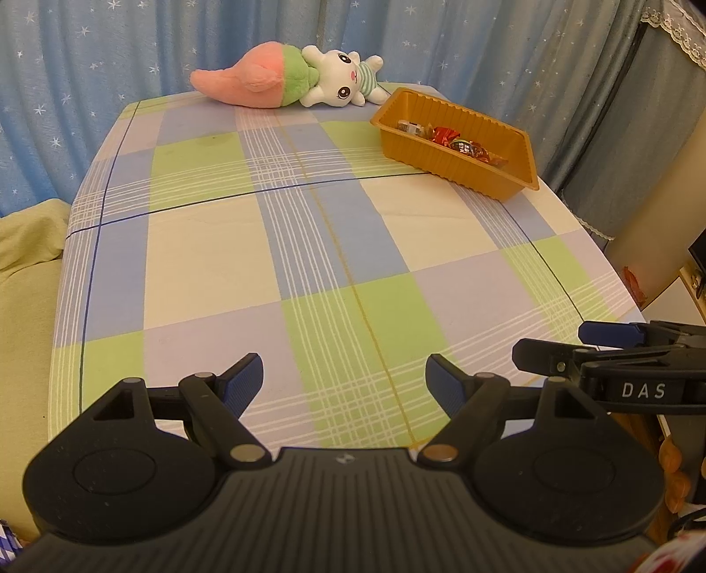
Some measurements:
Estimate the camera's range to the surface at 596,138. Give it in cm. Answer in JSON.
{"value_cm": 100.4}
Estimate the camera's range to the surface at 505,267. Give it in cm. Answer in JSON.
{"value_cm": 40.0}
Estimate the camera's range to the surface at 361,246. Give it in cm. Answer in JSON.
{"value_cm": 38.7}
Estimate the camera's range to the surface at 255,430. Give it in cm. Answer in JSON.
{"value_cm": 24.9}
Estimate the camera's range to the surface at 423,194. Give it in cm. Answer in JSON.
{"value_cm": 46.6}
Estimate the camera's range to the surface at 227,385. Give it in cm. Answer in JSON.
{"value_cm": 10.4}
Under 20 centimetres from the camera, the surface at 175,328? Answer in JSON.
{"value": false}
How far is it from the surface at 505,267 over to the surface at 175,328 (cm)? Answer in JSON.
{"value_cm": 39.9}
